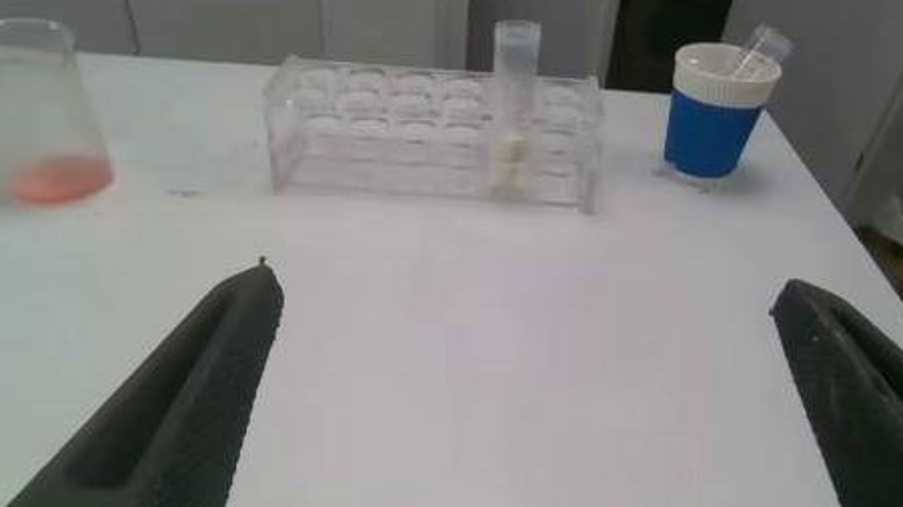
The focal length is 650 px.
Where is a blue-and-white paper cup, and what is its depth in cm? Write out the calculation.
Position in the image: (715, 103)
Edges: (684, 173), (735, 47)
Span in the image = √((735 − 684)² + (173 − 47)²) = 136 px
Physical span ≈ 10.5 cm
Distance from the camera = focal length × physical span / span in the image = 650 × 10.5 / 136 = 50.2 cm
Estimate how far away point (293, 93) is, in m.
0.464
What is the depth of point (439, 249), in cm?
43.9
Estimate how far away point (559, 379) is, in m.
0.356
